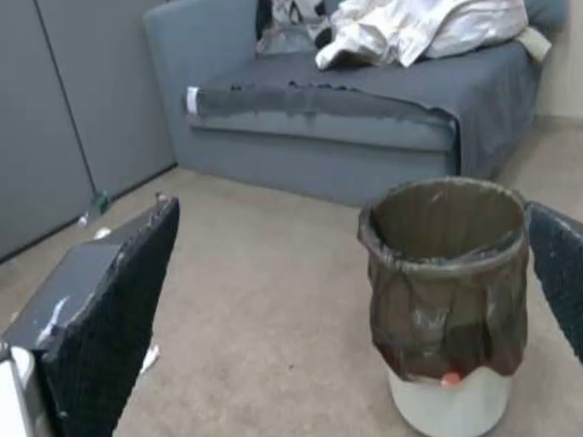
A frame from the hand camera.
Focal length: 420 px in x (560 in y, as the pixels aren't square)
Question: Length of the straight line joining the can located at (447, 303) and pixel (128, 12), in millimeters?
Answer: 1767

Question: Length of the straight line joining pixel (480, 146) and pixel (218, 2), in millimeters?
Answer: 1309

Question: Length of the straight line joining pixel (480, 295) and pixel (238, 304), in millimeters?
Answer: 643

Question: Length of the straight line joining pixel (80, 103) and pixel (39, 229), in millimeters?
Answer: 426

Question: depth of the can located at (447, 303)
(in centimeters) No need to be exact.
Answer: 55

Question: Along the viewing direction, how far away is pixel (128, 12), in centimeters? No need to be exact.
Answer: 185

